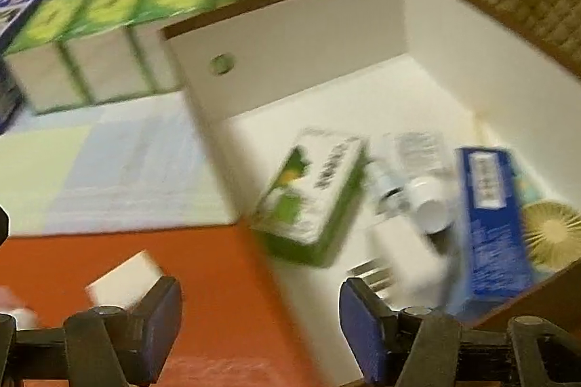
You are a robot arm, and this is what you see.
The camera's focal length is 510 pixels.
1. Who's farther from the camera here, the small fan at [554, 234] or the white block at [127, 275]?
The white block
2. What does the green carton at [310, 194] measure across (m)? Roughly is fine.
0.07 m
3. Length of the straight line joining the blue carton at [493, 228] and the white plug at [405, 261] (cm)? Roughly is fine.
6 cm
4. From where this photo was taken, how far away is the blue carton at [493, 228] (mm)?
273 mm
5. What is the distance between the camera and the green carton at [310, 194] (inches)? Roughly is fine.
14 in
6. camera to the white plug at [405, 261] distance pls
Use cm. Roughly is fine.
29 cm
